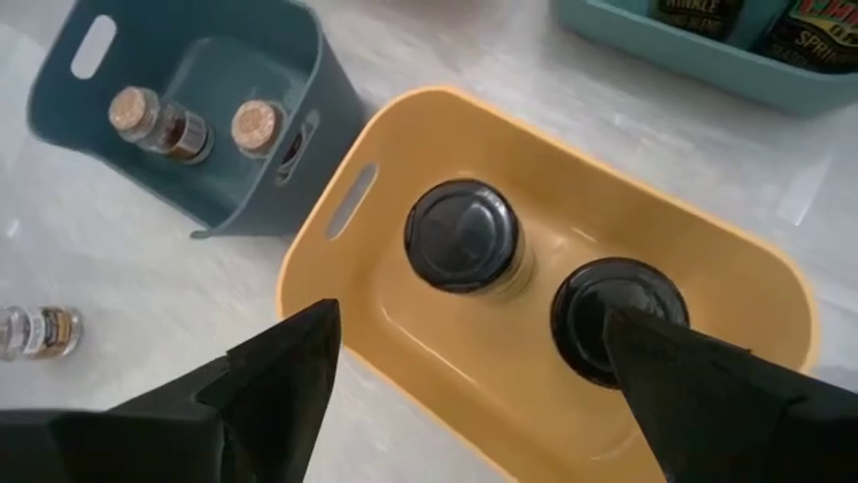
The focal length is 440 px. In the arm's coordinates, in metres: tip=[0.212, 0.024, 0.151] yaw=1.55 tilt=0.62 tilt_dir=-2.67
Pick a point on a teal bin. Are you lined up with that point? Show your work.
Teal bin: pixel (806, 93)
Where the gripper would land if lowered straight down: (533, 320)
Gap right in the picture: about 0.129 m
Gap up in the picture: about 0.103 m
Picture right, in the arm's axes = (cos(yaw), sin(yaw)) = (cos(1.55), sin(1.55)) = (0.021, 1.000)
Picture up, in the arm's axes = (-sin(yaw), cos(yaw)) = (-1.000, 0.021)
Move = gap right * picture right + gap up * picture up = 0.129 * (0.021, 1.000) + 0.103 * (-1.000, 0.021) = (-0.100, 0.131) m
Target = tip + move = (0.212, 0.024) + (-0.100, 0.131) = (0.112, 0.155) m
Length of the move = sqrt((-0.100)^2 + 0.131^2) = 0.165 m
Lined up (within 0.02 m)? 0.165 >= 0.02, so no
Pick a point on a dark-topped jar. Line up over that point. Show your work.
Dark-topped jar: pixel (469, 254)
Where the gripper would land if lowered straight down: (533, 320)
Gap right in the picture: about -0.011 m
Gap up in the picture: about 0.023 m
Picture right, in the arm's axes = (cos(yaw), sin(yaw)) = (cos(1.55), sin(1.55)) = (0.021, 1.000)
Picture up, in the arm's axes = (-sin(yaw), cos(yaw)) = (-1.000, 0.021)
Move = gap right * picture right + gap up * picture up = -0.011 * (0.021, 1.000) + 0.023 * (-1.000, 0.021) = (-0.023, -0.011) m
Target = tip + move = (0.212, 0.024) + (-0.023, -0.011) = (0.189, 0.013) m
Length of the move = sqrt((-0.023)^2 + (-0.011)^2) = 0.025 m
Lined up before the move (within 0.02 m)? 0.025 >= 0.02, so no
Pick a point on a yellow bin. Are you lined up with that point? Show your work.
Yellow bin: pixel (463, 349)
Where the gripper would land if lowered straight down: (533, 320)
Gap right in the picture: about -0.041 m
Gap up in the picture: about -0.017 m
Picture right, in the arm's axes = (cos(yaw), sin(yaw)) = (cos(1.55), sin(1.55)) = (0.021, 1.000)
Picture up, in the arm's axes = (-sin(yaw), cos(yaw)) = (-1.000, 0.021)
Move = gap right * picture right + gap up * picture up = -0.041 * (0.021, 1.000) + (-0.017) * (-1.000, 0.021) = (0.016, -0.041) m
Target = tip + move = (0.212, 0.024) + (0.016, -0.041) = (0.228, -0.017) m
Length of the move = sqrt(0.016^2 + (-0.041)^2) = 0.044 m
Lined up (within 0.02 m)? 0.044 >= 0.02, so no
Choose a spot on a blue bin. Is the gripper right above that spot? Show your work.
Blue bin: pixel (219, 52)
Where the gripper would land if lowered straight down: (533, 320)
Gap right in the picture: about -0.238 m
Gap up in the picture: about 0.210 m
Picture right, in the arm's axes = (cos(yaw), sin(yaw)) = (cos(1.55), sin(1.55)) = (0.021, 1.000)
Picture up, in the arm's axes = (-sin(yaw), cos(yaw)) = (-1.000, 0.021)
Move = gap right * picture right + gap up * picture up = -0.238 * (0.021, 1.000) + 0.210 * (-1.000, 0.021) = (-0.215, -0.234) m
Target = tip + move = (0.212, 0.024) + (-0.215, -0.234) = (-0.003, -0.210) m
Length of the move = sqrt((-0.215)^2 + (-0.234)^2) = 0.318 m
Lined up (within 0.02 m)? 0.318 >= 0.02, so no
